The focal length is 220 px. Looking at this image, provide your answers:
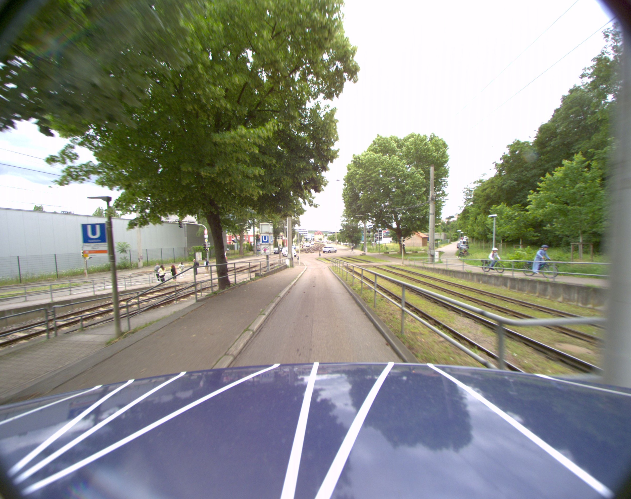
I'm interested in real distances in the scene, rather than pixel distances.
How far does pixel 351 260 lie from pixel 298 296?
92.3ft

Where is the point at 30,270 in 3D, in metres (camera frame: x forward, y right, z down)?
(22.46, -29.05, 1.90)

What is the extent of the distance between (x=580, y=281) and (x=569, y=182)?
271 inches

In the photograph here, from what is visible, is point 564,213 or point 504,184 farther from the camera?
point 504,184

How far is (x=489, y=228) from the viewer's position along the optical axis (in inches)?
1313

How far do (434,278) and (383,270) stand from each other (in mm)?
6284

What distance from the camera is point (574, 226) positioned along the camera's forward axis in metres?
13.8

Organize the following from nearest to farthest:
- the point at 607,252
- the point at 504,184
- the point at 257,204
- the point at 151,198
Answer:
the point at 151,198 < the point at 257,204 < the point at 607,252 < the point at 504,184

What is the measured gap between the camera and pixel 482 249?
1565 inches

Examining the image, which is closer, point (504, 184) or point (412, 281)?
point (412, 281)

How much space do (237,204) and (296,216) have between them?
2.69 m

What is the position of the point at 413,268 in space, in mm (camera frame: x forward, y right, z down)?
(23106, 10058, 1739)

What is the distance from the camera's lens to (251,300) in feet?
22.9

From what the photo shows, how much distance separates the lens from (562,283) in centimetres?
1010

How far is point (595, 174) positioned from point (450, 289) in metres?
10.6

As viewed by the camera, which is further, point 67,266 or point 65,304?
point 67,266

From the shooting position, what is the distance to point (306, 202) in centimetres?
927

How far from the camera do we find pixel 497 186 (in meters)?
39.9

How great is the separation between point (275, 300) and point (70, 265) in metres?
32.9

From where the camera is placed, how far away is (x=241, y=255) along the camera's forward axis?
50915 millimetres

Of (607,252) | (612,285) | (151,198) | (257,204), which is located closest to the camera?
(151,198)

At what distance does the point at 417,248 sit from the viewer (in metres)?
54.5

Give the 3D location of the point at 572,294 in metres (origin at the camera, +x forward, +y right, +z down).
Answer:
(8.76, 10.12, 1.68)
